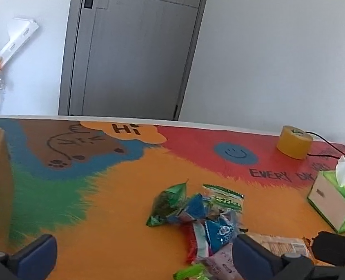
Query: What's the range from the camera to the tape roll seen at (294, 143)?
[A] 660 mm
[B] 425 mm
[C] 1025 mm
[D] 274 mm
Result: [A]
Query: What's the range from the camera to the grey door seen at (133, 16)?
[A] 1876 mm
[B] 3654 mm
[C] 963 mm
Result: [A]
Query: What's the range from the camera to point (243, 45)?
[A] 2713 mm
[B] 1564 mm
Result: [B]
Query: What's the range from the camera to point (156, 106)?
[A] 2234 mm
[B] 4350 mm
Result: [A]
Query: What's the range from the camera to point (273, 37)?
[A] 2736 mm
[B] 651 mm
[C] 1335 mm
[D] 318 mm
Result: [C]
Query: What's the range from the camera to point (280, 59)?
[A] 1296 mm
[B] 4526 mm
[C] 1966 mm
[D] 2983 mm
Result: [A]
